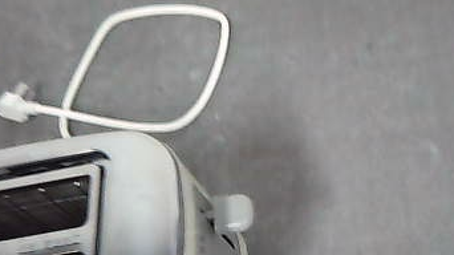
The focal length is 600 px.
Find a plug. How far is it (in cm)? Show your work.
Position in the image: (12, 106)
Opposite edges: (7, 92), (25, 121)
Span in pixels = √((25 − 7)² + (121 − 92)²) = 34 px
Real span ≈ 3.5 cm
Distance = focal length × real span / span in pixels = 600 × 3.5 / 34 = 61.8 cm
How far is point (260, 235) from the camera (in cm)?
53.9
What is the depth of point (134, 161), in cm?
38.1
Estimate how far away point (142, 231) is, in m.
0.359
